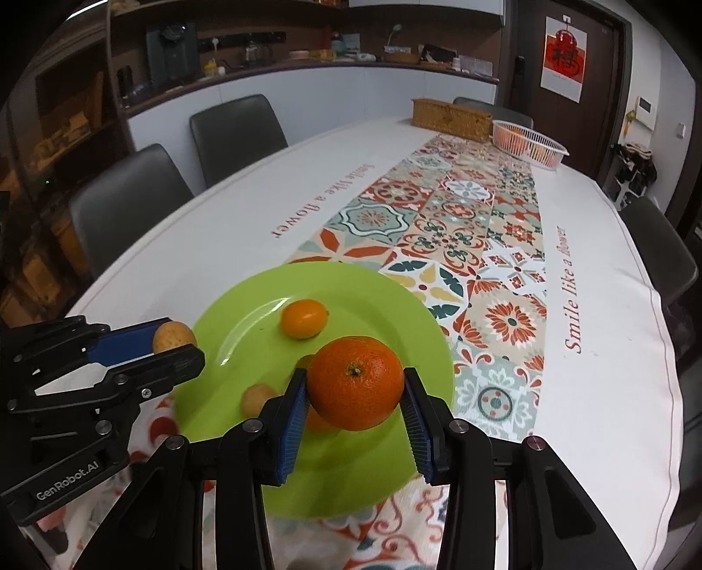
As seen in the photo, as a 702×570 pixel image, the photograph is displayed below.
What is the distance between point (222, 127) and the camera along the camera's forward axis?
74.7cm

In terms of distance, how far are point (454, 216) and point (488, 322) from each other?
18.7cm

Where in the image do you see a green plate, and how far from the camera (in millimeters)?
[377, 298], 238 millimeters

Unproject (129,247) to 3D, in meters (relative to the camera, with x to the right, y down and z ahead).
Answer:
(-0.652, -0.159, 0.567)

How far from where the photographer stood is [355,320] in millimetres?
234

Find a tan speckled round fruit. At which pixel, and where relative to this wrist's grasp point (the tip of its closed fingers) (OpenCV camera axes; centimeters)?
(173, 335), offset (-10.4, -1.7, -0.2)

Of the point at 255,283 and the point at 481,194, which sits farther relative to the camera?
the point at 481,194

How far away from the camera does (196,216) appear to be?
383mm

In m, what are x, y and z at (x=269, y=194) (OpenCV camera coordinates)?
(-0.144, -0.180, 0.412)

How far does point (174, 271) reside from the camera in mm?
295

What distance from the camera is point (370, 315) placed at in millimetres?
233

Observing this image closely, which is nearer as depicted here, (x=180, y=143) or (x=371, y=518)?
(x=371, y=518)

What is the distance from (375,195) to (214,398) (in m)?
0.35

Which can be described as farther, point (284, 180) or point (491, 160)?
point (491, 160)

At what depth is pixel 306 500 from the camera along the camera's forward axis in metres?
0.13

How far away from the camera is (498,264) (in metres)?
0.29

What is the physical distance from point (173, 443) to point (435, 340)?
18.5cm

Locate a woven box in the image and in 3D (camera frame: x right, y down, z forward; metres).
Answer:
[452, 116], at (0.300, -0.574, 0.654)

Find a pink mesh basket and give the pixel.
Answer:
[526,138]

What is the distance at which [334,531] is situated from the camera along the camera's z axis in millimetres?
129
